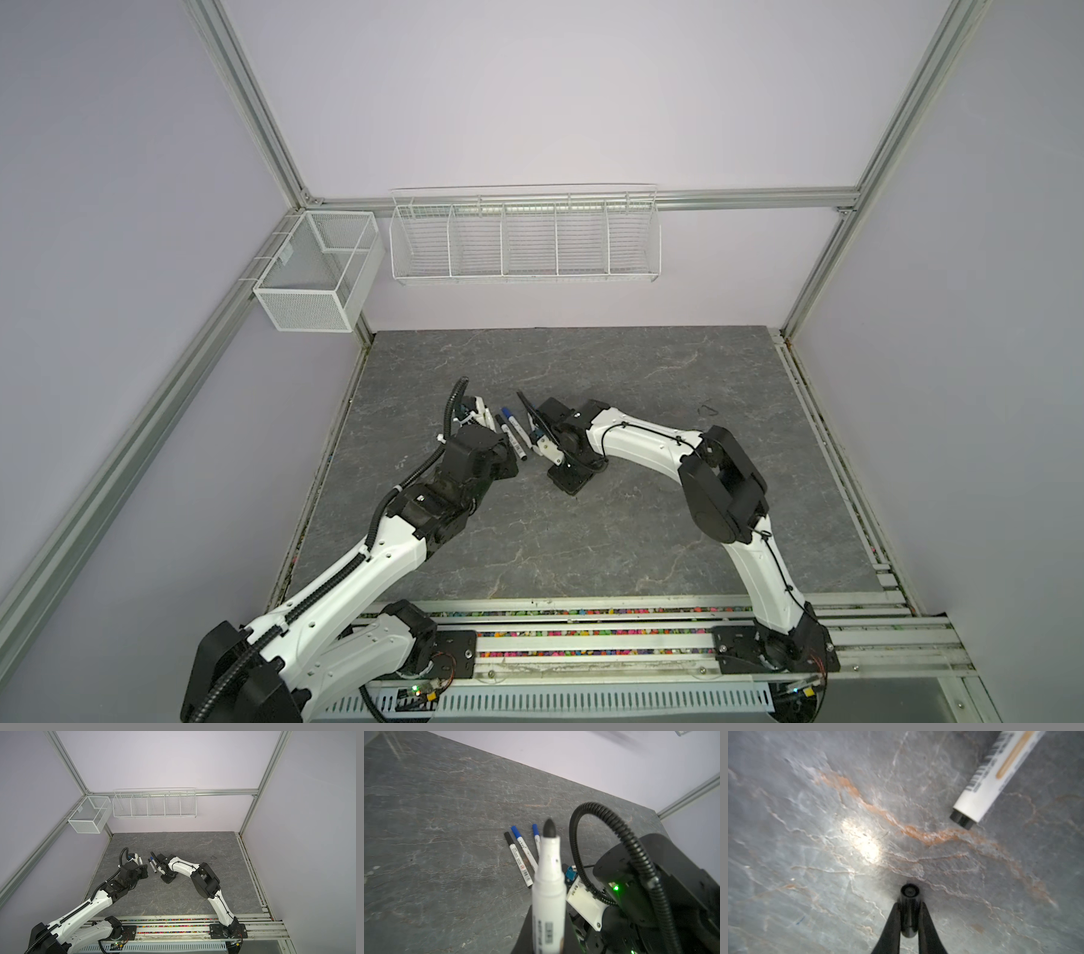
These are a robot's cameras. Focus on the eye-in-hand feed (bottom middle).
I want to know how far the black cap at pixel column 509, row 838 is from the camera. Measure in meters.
0.305 m
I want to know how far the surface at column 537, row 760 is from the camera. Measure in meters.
0.470 m
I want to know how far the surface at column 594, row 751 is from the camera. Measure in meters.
0.449 m
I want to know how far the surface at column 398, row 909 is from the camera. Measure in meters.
0.197 m
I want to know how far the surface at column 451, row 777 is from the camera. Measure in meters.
0.342 m
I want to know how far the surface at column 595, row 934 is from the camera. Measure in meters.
0.177 m
